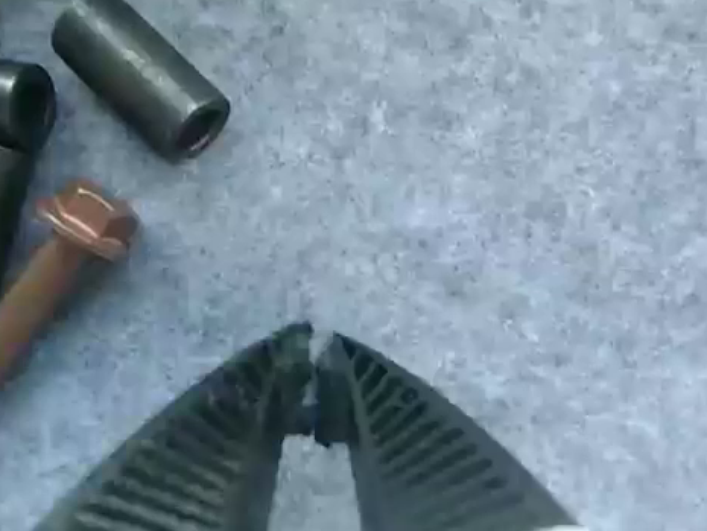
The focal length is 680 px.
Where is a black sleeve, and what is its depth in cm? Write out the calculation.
Location: (139, 72)
Endpoints: (67, 6), (210, 142)
Apparent span = √((210 − 67)² + (142 − 6)²) = 197 px
Physical span ≈ 3.8 cm
Depth = focal length × physical span ÷ apparent span = 680 × 3.8 ÷ 197 = 13.1 cm
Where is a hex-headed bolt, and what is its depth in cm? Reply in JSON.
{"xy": [20, 312], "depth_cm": 12.6}
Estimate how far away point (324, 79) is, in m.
0.145
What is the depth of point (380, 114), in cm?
14.4
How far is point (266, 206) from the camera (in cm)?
14.2
